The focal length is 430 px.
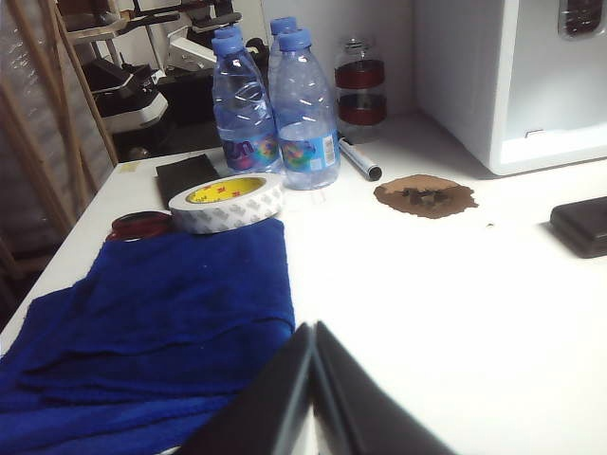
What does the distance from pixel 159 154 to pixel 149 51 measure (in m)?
1.39

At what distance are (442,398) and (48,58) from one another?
1873mm

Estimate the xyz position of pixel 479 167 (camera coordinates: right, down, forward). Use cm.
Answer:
(18.6, -6.9, 48.0)

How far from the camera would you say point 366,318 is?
1.032ft

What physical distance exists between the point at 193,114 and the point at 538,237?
9.253 feet

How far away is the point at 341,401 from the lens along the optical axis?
66mm

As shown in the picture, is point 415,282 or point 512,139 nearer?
point 415,282

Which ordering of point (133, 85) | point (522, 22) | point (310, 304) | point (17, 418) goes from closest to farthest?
point (17, 418) < point (310, 304) < point (522, 22) < point (133, 85)

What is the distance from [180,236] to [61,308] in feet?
0.37

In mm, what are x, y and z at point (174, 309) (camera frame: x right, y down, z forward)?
(-99, 58, 312)

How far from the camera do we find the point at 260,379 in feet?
0.25

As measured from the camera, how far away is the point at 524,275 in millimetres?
329

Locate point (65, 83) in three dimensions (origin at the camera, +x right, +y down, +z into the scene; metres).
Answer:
(-0.964, -0.569, 1.696)

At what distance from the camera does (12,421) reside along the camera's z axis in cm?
24.9

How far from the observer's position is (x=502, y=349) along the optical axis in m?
0.28

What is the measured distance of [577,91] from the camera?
1.477 ft

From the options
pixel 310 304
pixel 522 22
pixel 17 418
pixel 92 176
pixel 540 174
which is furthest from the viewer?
pixel 92 176

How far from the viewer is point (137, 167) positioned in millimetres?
620

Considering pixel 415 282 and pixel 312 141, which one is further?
pixel 312 141

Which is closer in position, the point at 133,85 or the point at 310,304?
the point at 310,304

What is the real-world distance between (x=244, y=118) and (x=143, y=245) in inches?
7.22

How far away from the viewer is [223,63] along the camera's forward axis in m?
0.47

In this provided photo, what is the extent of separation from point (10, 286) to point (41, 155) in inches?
20.07
